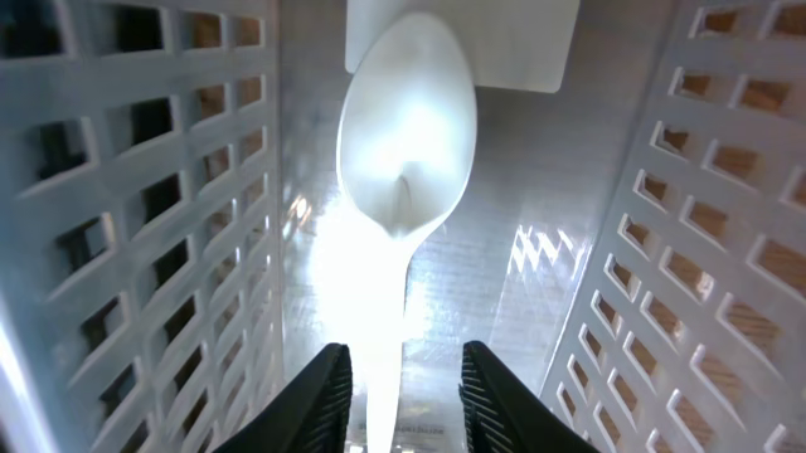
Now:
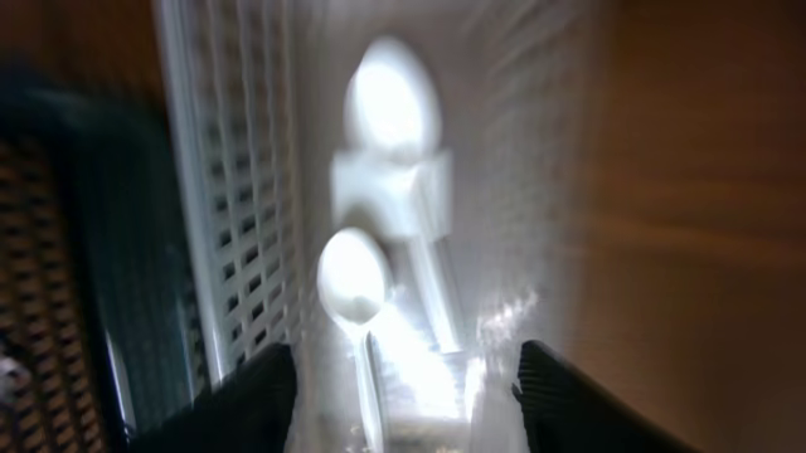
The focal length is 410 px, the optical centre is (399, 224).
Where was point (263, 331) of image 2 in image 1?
[186, 248]
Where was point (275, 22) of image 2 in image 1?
out of view
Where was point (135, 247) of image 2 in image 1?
out of view
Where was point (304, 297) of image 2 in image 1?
[274, 192]
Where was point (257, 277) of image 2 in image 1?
[168, 109]
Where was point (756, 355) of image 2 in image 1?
out of view
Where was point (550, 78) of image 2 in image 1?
out of view
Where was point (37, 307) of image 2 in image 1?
out of view
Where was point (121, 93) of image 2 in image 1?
out of view
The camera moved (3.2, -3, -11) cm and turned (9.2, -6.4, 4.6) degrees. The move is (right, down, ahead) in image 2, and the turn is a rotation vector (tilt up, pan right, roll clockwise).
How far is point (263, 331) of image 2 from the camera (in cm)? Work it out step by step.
In image 1: (186, 248)
Lens distortion: small
Corrected for the turn = (186, 248) rotated by (-9.2, 6.4, -4.6) degrees = (242, 327)
Parallax in x = 242 − 263 = -21 px
Pixels from centre = 242 − 399 = -157 px
Depth = (focal length × move right − pixels from centre × move ahead) ÷ parallax = (410 × 3.2 − (-157) × (-11)) ÷ (-21) = (1312 − 1727) ÷ (-21) = -415 ÷ (-21) = 19.8 cm
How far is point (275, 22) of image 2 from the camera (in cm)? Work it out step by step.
In image 1: out of view, so can't triangulate
Depth ≈ 19.7 cm
